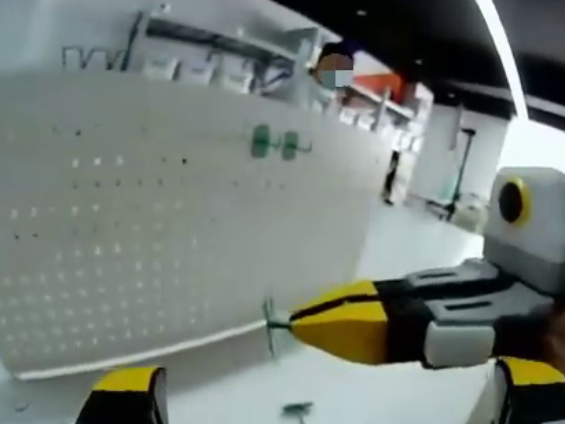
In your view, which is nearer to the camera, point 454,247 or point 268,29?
point 454,247

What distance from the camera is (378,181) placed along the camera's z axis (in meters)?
0.584

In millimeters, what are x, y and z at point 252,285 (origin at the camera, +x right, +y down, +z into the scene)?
(-50, 117, 458)

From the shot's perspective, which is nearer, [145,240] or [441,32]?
[145,240]

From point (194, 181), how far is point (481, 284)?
1.027 feet

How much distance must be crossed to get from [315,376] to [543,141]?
5.850 meters

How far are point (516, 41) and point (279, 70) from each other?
109.74 inches

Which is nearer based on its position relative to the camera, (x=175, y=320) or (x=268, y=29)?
(x=175, y=320)

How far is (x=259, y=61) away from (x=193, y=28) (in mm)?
1093

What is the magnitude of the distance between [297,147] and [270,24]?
3.056 m

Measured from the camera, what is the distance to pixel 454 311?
0.110 meters

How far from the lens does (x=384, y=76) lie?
410.3 cm

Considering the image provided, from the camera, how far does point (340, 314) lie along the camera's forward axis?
0.127m

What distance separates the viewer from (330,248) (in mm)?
555

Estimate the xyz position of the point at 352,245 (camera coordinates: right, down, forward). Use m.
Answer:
(0.148, 0.071, 0.603)

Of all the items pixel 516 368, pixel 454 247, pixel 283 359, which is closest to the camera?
pixel 516 368

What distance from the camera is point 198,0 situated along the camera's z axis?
7.267 ft

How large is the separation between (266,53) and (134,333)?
9.120 feet

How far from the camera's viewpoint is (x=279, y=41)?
9.525 ft

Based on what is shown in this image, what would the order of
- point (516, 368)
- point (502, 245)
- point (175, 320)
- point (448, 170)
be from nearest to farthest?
point (516, 368) → point (502, 245) → point (175, 320) → point (448, 170)

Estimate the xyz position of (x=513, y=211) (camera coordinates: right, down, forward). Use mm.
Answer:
(119, -2, 117)

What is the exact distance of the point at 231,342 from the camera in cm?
44.3

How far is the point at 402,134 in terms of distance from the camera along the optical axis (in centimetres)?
419.1
